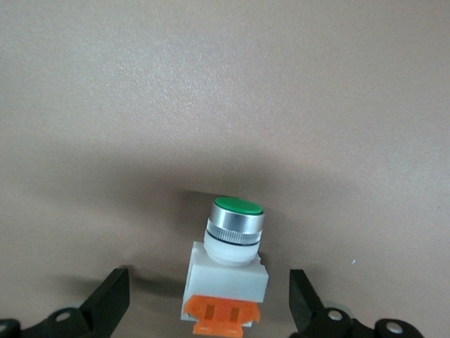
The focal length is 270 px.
**Question:** left or right of the gripper, the green-capped button at <233, 204>? Answer in a sentence.
**Answer:** From the hand's current position, the green-capped button at <233, 204> is to the right.

**Question:** the orange block at <221, 316> less than 0.08 m from the end effector fingertips
**Answer:** Yes

**Question:** In the wrist cam, what up/down offset separates the end effector's pointing axis from the green-capped button at <233, 204>? Answer in a sentence.
**Answer:** In tool coordinates, the vertical delta from the gripper's pointing axis to the green-capped button at <233, 204> is 0.048 m up.

